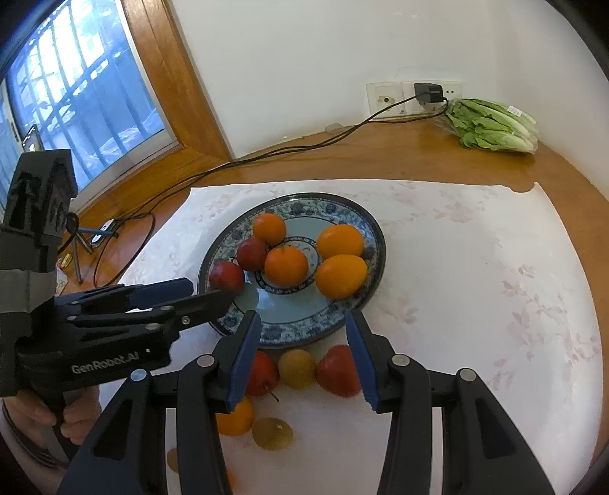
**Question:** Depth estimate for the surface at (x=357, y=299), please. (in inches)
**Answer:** ~6.6 in

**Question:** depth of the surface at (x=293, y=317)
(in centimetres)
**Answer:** ~17.9 cm

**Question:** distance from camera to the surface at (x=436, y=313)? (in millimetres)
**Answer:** ~153 mm

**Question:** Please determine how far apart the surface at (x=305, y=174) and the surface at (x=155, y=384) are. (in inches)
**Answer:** ~13.7 in

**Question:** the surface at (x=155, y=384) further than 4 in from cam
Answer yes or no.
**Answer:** no

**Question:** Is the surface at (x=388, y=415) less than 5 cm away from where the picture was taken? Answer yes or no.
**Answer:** no

